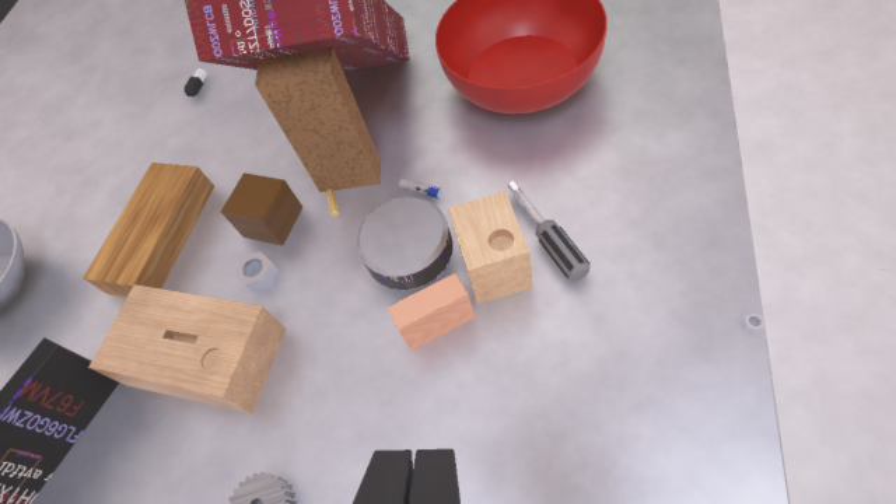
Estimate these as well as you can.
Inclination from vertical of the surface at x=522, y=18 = 39°
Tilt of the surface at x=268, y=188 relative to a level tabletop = 0°
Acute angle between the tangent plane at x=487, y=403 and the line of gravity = 90°
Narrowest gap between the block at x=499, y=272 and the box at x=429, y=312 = 7 mm
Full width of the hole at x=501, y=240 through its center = 21 mm
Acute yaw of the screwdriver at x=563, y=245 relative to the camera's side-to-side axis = 62°
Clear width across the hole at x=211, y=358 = 18 mm
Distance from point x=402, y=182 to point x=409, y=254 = 104 mm
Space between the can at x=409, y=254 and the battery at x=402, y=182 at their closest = 21 mm
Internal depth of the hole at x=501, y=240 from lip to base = 11 mm
